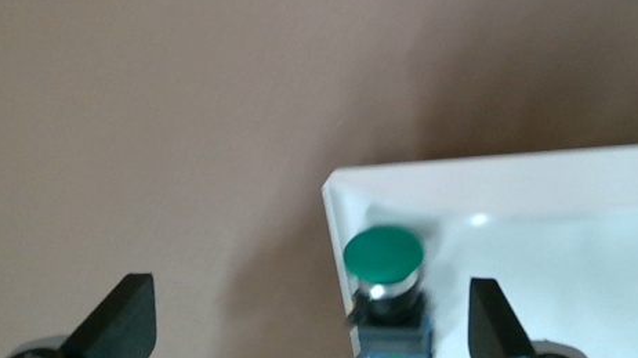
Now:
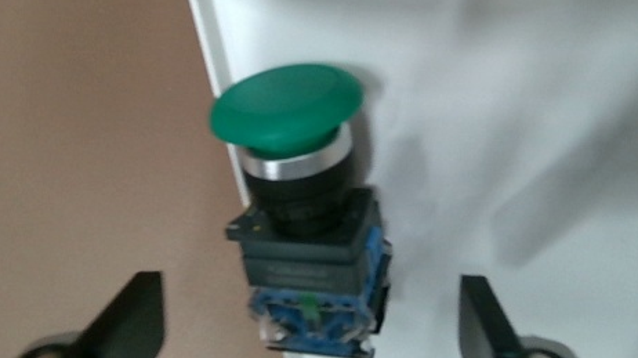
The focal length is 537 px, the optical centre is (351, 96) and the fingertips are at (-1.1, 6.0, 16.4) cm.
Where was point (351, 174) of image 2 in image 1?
[416, 287]
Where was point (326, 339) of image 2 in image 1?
out of view
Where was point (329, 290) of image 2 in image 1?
[405, 354]
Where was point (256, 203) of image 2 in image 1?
[360, 303]
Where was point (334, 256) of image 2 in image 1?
[408, 335]
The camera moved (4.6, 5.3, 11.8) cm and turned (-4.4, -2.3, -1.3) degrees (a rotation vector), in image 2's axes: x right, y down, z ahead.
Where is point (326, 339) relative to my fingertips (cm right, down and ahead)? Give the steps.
In image 1: out of view, so can't triangulate
Depth by eye ≈ 17.2 cm
Right of the camera = (x − centre x) × depth ÷ focal length = (326 − 351) × 17.2 ÷ 537 = -0.8 cm
Down from the camera = (y − centre y) × depth ÷ focal length = (339 − 96) × 17.2 ÷ 537 = 7.8 cm
From the fingertips = (right, down, depth) − fingertips = (-0.8, 7.8, 17.2) − (-1.1, 6.0, 16.4) = (0.3, 1.8, 0.8) cm
Between the fingers? no
